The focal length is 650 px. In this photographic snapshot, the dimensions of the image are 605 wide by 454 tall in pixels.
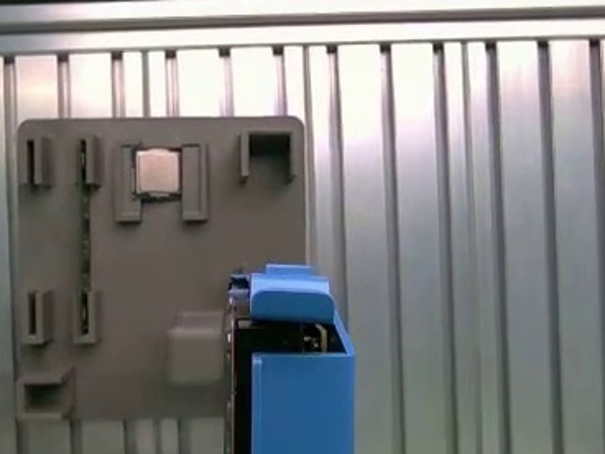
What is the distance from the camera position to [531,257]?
0.50m

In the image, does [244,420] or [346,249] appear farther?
[346,249]

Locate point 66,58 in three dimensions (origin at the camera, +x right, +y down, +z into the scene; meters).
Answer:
(-0.173, -0.124, 0.463)

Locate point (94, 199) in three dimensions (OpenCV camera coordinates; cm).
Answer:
(-14.9, -1.9, 45.3)

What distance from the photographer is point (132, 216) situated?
44.9 centimetres

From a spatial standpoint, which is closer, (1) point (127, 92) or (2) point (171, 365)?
(2) point (171, 365)

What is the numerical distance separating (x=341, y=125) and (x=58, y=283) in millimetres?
235

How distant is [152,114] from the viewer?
467 millimetres

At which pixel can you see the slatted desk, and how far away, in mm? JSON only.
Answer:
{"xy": [533, 245], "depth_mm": 501}

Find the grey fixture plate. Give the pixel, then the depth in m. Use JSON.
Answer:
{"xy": [153, 280], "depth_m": 0.459}

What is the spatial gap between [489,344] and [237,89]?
264mm

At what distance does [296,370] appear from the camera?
0.12 metres

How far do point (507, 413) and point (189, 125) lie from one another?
1.035 feet

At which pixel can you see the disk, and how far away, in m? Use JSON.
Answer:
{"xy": [295, 393], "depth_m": 0.122}

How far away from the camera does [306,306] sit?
0.13m

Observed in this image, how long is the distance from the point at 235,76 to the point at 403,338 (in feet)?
0.75

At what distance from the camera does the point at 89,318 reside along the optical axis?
43.6cm

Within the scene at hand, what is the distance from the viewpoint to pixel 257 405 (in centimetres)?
12.2

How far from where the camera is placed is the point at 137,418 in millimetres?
458

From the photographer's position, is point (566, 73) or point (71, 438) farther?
point (566, 73)
